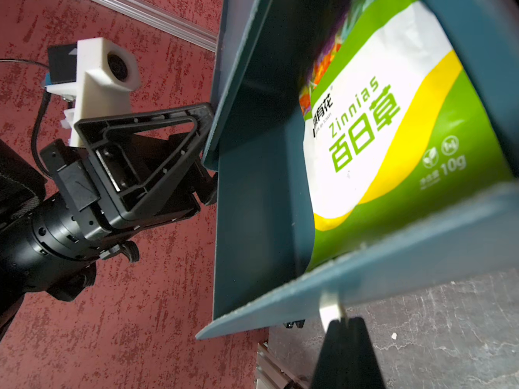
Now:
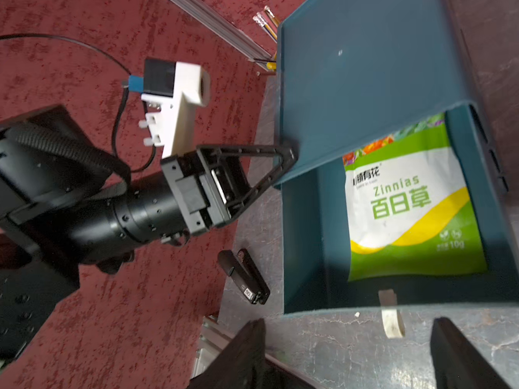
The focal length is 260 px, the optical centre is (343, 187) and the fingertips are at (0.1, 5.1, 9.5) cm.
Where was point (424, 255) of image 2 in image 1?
[403, 204]
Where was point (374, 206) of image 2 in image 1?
[333, 154]
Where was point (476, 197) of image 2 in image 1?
[473, 59]
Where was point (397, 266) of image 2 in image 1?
[367, 233]
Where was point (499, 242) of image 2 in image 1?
out of view
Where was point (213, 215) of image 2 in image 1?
[106, 209]
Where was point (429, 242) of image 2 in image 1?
[408, 179]
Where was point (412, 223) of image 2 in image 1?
[381, 158]
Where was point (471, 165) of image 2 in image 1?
[456, 9]
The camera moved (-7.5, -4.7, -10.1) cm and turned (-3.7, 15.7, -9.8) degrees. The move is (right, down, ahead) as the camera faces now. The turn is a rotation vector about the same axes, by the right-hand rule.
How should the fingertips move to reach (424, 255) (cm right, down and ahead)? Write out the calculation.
Same point in image 1: (403, 204)
Lens distortion: small
Without the rotation = (403, 204) rotated by (3.7, -15.7, 9.8) degrees = (329, 191)
Shift in x = 329 - 424 = -95 px
Pixels from centre = 329 - 343 = -14 px
Depth = (focal length * move right - pixels from centre * move ahead) / shift = (260 * (-7.5) - (-14) * (-10.1)) / (-95) = (-1950 - 141.4) / (-95) = -2091.4 / (-95) = 22.0 cm
Right of the camera ≈ 6.9 cm
Down from the camera ≈ 5.4 cm
Offset = (right, down, depth) - fingertips = (6.9, 5.4, 22.0) - (0.1, 5.1, 9.5) = (6.8, 0.3, 12.5) cm
Would closing now pinch that exact spot? no
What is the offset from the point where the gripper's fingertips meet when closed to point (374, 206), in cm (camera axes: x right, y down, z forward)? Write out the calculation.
Same point in image 1: (333, 154)
Lens distortion: small
Without the rotation = (333, 154) rotated by (3.7, -15.7, 9.8) degrees = (267, 127)
Shift in x = 267 - 374 = -107 px
Pixels from centre = 267 - 343 = -76 px
Depth = (focal length * move right - pixels from centre * move ahead) / shift = (260 * (-7.5) - (-76) * (-10.1)) / (-107) = (-1950 - 767.6) / (-107) = -2717.6 / (-107) = 25.4 cm
Right of the camera ≈ 3.0 cm
Down from the camera ≈ 1.7 cm
Offset = (right, down, depth) - fingertips = (3.0, 1.7, 25.4) - (0.1, 5.1, 9.5) = (2.9, -3.4, 15.9) cm
Would closing now pinch that exact spot? no
